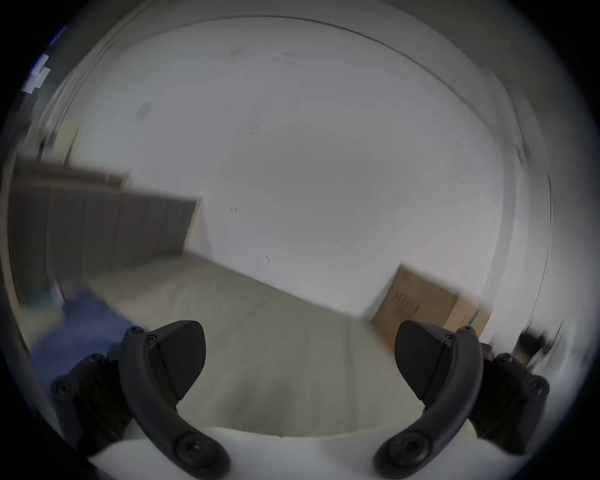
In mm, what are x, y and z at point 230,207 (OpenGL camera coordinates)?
(-454, 219, -1092)

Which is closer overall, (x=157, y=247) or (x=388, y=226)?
(x=157, y=247)

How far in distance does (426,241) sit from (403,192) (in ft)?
1.434

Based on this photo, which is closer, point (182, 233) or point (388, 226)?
point (182, 233)

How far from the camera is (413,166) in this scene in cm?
111.1

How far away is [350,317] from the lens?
3.910 feet

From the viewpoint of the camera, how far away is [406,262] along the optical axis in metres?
1.194

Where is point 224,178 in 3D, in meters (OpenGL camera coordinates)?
(-0.501, 0.414, -1.068)

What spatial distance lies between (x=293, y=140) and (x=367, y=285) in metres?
1.125

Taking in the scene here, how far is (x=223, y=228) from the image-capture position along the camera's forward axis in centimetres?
110.4

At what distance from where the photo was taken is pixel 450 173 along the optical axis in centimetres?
112.0

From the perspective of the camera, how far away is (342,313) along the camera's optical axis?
120.0 cm

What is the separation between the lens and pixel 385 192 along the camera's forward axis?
112.9 centimetres

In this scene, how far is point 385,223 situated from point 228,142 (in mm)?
1225

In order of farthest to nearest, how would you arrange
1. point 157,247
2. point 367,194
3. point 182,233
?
1. point 367,194
2. point 182,233
3. point 157,247

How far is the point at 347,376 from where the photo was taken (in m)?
0.545

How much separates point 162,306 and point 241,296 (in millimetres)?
414

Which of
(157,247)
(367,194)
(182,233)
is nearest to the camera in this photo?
(157,247)

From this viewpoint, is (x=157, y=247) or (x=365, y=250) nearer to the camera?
(x=157, y=247)

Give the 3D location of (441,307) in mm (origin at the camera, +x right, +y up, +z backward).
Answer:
(724, -339, -683)

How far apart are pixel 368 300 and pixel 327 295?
0.325 metres

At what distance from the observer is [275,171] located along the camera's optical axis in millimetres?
1083

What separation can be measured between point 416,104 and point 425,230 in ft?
3.764
